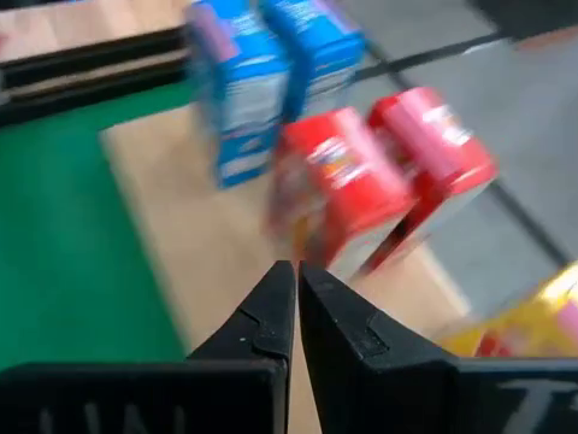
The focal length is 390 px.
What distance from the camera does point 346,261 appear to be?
0.238 meters

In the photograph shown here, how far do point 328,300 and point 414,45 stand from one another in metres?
2.150

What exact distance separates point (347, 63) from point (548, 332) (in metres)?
0.201

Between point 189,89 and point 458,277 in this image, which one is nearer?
point 189,89

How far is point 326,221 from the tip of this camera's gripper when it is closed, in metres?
0.103

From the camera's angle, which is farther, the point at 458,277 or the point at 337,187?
the point at 458,277

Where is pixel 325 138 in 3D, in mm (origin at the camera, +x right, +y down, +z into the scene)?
(20, -43, 214)

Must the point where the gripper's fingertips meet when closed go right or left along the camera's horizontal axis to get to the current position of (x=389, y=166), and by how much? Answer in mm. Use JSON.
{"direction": "right", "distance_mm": 50}

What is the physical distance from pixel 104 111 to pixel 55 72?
6.9cm

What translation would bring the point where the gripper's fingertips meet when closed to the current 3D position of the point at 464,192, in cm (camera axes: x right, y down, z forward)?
(9.2, -3.2, 11.0)

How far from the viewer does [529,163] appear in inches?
65.58

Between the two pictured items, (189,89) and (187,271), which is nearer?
(187,271)

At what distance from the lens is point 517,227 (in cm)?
149.0

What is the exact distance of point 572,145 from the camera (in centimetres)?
176.7

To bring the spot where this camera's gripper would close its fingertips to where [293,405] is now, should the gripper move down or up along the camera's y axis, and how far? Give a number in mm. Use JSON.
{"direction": "down", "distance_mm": 106}

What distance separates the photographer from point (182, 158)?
0.338 meters

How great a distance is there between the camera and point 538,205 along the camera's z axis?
1560mm

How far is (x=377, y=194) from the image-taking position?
0.658 feet

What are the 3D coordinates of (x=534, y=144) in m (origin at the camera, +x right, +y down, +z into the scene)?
(1.050, -0.313, 1.728)

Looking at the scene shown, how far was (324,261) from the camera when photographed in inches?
9.09

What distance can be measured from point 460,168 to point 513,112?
6.221 ft

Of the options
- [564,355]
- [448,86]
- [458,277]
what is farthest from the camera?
[448,86]

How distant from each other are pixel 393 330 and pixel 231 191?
27.3 centimetres

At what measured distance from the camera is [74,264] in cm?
31.9

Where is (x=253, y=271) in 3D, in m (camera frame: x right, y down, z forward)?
(-0.027, 0.042, 0.298)

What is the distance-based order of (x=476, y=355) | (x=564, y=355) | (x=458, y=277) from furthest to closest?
(x=458, y=277), (x=476, y=355), (x=564, y=355)

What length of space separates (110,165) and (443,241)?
4.152 feet
